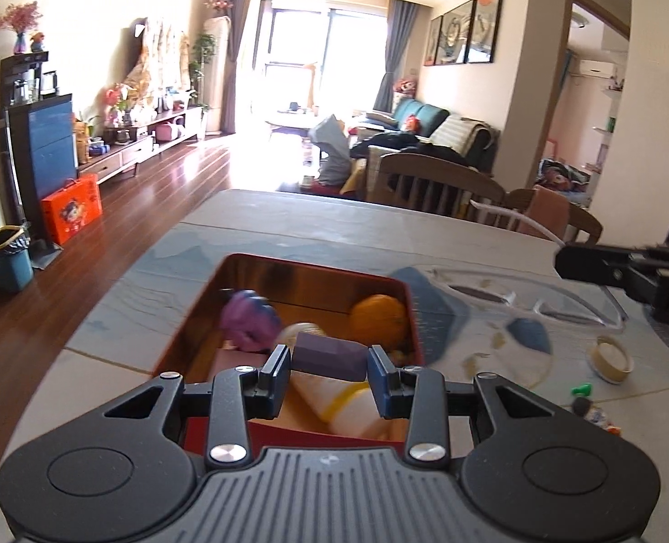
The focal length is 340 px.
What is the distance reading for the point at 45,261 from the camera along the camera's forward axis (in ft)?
4.58

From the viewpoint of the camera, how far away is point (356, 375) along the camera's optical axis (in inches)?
6.12

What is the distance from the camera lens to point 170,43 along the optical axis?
273.5 cm

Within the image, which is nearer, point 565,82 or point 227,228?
point 227,228

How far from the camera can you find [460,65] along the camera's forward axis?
2538 millimetres

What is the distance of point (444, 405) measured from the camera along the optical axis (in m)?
0.08

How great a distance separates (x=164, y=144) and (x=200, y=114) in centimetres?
102.2

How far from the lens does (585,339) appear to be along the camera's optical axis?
15.35 inches

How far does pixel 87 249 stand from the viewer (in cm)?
161.5

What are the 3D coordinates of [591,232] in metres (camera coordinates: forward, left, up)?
(0.982, -0.944, 0.144)

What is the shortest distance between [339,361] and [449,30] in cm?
378.9

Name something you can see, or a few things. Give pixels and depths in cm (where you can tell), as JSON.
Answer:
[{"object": "tabletop", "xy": [332, 233], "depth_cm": 53.8}, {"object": "red tin", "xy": [416, 328]}]

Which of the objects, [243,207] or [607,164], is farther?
[607,164]

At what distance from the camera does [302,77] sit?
419.2cm

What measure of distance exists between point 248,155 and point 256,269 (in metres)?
3.64

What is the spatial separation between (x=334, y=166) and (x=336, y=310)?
2290mm

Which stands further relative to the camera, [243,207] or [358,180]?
[358,180]

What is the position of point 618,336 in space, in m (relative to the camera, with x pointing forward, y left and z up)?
(0.405, -0.466, -0.105)
